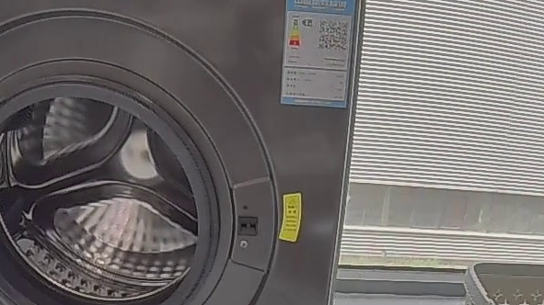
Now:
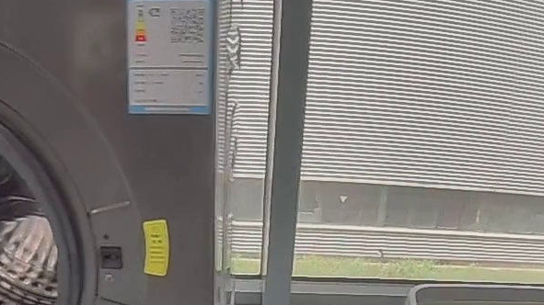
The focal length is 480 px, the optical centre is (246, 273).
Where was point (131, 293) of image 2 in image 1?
[262, 258]
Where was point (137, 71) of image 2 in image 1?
[290, 69]
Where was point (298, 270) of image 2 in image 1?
[338, 257]
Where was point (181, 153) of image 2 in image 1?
[319, 139]
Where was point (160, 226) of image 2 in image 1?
[296, 199]
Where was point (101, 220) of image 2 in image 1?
[242, 194]
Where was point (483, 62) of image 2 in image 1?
[510, 65]
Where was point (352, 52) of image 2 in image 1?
[393, 55]
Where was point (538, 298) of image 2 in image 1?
out of view
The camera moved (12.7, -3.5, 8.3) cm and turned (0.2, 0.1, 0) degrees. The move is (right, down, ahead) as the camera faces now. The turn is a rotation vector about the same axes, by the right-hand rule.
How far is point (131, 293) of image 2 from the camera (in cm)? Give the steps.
In image 1: (262, 258)
Lens distortion: small
With the camera's turn undone = (262, 258) rotated by (-0.2, -0.1, 0) degrees = (261, 260)
Shift in x = 261 - 131 = 130 px
Pixels from centre = 261 - 246 = 15 px
Depth = (focal length * move right - pixels from centre * move ahead) / shift = (480 * 12.7 - 15 * 8.3) / 130 = (6096 - 124.5) / 130 = 5971.5 / 130 = 45.9 cm
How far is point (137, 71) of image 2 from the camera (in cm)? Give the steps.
In image 1: (290, 69)
Lens distortion: too large to triangulate
Depth ~ 35.9 cm
